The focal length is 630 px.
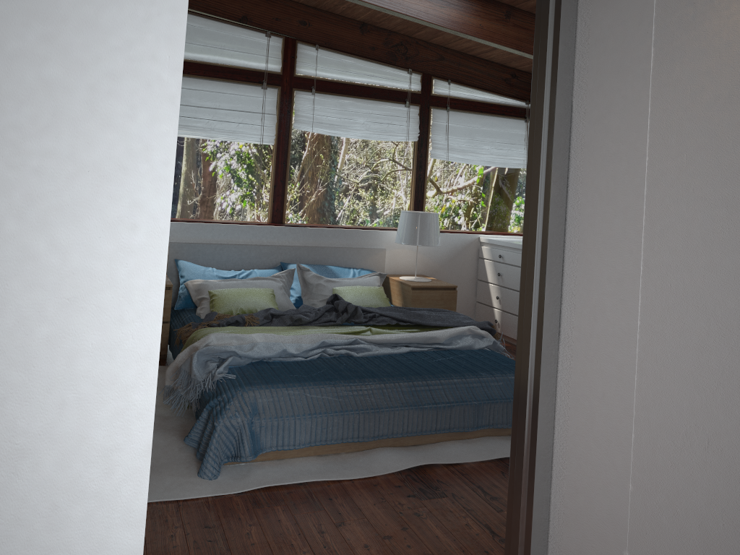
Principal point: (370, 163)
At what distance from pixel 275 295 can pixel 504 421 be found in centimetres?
198

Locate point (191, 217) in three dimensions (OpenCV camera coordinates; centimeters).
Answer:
(-147, 44, 518)

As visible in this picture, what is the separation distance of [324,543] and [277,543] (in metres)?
0.16

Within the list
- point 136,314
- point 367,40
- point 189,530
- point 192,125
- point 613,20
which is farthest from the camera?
point 367,40

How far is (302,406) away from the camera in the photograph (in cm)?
294

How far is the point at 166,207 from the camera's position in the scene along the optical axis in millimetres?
562

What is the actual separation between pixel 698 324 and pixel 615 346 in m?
0.21

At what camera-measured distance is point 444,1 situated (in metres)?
4.57

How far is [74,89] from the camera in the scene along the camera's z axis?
1.75 ft

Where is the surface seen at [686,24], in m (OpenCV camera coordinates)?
(0.61, -0.27, 1.21)

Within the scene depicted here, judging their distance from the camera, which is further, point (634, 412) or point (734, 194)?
point (634, 412)

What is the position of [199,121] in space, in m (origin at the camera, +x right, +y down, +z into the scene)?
(-1.40, -0.34, 5.17)

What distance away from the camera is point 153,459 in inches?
109

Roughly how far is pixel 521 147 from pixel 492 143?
14.0 inches

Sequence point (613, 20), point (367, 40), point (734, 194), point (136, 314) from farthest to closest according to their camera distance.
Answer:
point (367, 40)
point (613, 20)
point (734, 194)
point (136, 314)

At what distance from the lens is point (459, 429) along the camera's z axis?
3.20 metres

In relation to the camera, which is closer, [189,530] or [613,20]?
[613,20]

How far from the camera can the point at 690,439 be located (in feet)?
3.72

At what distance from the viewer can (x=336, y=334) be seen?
372 centimetres

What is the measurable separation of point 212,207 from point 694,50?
4.53 meters

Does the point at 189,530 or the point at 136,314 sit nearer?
the point at 136,314

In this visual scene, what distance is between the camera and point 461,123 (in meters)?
6.16

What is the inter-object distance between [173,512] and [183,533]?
0.53 ft
